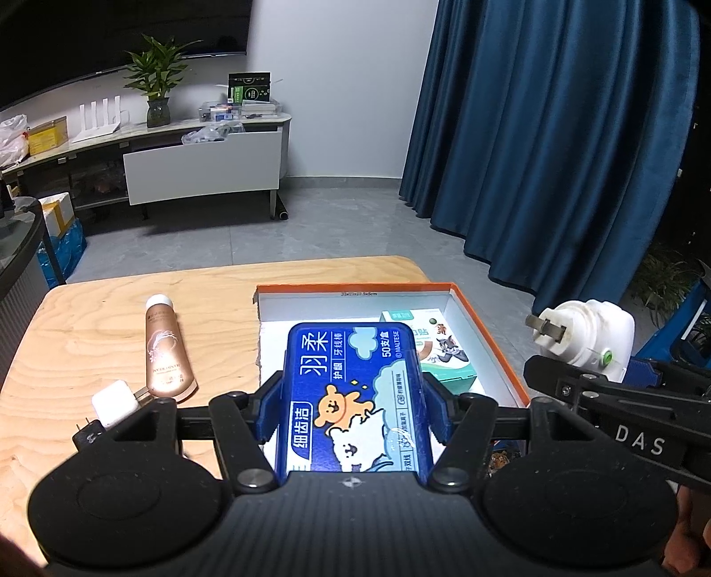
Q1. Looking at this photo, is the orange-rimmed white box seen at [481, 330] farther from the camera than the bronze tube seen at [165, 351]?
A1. Yes

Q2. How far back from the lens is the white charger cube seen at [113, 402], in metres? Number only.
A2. 0.216

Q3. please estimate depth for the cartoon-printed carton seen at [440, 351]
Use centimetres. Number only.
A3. 31.2

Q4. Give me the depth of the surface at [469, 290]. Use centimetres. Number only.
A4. 117.6

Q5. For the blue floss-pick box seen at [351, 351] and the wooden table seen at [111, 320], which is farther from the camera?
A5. wooden table

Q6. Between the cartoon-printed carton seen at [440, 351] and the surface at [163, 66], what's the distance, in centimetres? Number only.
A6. 138.8

